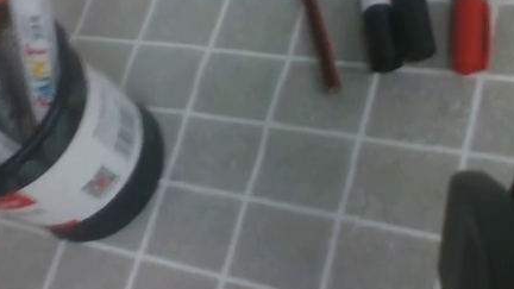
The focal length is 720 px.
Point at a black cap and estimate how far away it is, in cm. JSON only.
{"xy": [417, 45], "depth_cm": 34.3}
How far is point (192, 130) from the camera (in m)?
0.383
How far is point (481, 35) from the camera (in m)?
0.336
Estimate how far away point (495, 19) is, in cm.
34.4
